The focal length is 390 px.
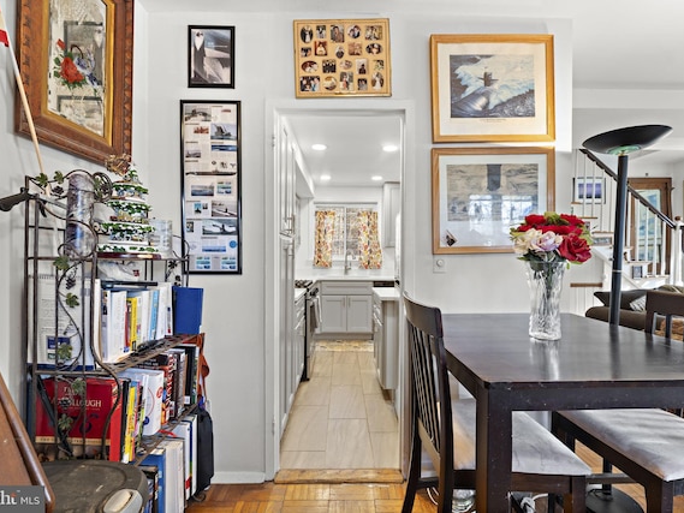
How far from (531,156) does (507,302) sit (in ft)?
2.72

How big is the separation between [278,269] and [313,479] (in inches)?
46.4

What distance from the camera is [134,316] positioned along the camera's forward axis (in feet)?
4.83

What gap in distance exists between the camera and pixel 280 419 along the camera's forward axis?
7.77 feet

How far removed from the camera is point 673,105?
10.7 feet

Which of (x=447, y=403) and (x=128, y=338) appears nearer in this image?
(x=447, y=403)

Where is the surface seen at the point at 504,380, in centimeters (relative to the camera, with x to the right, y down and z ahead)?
(41, 31, 98)

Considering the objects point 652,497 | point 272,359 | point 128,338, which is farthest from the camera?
point 272,359

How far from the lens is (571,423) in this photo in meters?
1.47

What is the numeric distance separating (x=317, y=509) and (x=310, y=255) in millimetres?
4348

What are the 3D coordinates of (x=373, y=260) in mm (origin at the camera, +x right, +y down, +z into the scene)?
(485, 55, 6007)

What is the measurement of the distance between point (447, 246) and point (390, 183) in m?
3.70

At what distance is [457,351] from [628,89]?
332cm

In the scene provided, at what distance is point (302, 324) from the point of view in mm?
3612

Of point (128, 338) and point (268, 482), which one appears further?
point (268, 482)

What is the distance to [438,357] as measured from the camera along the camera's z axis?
3.80 feet

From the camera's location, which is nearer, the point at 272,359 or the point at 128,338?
the point at 128,338

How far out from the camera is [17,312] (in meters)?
1.30

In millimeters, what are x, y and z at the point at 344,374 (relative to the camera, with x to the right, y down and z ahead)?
(27, 1214, 4023)

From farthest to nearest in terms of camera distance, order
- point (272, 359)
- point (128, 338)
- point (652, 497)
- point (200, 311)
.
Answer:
1. point (272, 359)
2. point (200, 311)
3. point (128, 338)
4. point (652, 497)

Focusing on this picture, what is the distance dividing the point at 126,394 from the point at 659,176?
286 inches

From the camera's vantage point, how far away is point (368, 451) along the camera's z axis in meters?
2.45

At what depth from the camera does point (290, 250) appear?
2.83 m
